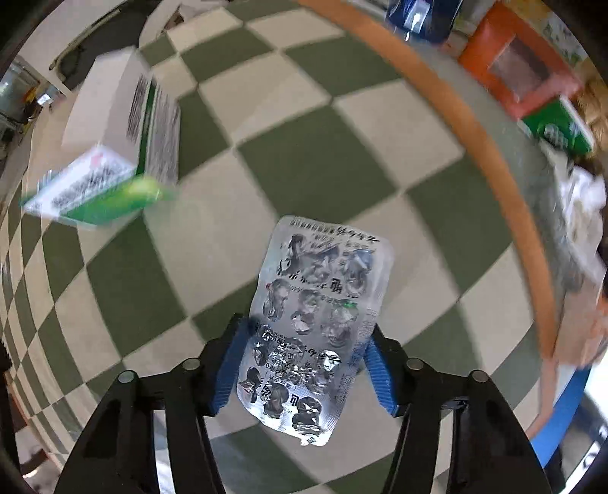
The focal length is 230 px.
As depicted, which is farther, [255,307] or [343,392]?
[255,307]

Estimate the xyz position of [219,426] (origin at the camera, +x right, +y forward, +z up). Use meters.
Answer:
(-0.054, 0.116, -0.107)

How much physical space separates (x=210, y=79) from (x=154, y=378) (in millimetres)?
200

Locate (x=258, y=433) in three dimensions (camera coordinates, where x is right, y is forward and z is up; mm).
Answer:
(-28, 117, -110)

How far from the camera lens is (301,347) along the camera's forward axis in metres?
0.105

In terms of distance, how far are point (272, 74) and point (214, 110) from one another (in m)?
0.053

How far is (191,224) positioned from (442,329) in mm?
166

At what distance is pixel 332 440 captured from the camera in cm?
11.7

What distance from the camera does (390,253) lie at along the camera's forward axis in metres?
0.104

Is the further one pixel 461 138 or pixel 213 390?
pixel 461 138

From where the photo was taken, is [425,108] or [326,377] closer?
[326,377]

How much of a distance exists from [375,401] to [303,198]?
129mm

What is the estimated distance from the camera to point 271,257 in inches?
4.78

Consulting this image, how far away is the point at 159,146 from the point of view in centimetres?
10.5

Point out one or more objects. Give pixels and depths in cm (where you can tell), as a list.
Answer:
- used silver blister pack (315, 315): 10.6 cm
- orange box (521, 64)
- green box (558, 129)
- green-and-white checkered tablecloth (322, 167): 12.9 cm

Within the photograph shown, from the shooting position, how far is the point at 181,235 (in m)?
0.125

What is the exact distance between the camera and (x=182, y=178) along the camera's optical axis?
12.7 cm

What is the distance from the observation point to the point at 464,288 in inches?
4.94
